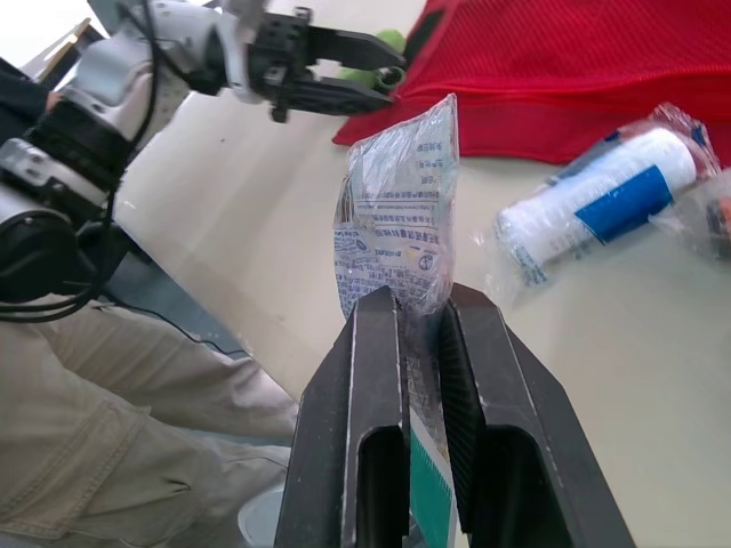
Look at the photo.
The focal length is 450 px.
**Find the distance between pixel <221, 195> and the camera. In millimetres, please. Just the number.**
466

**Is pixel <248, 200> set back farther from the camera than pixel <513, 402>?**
Yes.

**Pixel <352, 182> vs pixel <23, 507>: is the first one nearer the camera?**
Yes.

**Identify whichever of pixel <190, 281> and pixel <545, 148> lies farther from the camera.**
pixel <190, 281>

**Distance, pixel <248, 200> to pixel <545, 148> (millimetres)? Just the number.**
282

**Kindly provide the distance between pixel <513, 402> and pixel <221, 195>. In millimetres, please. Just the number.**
451

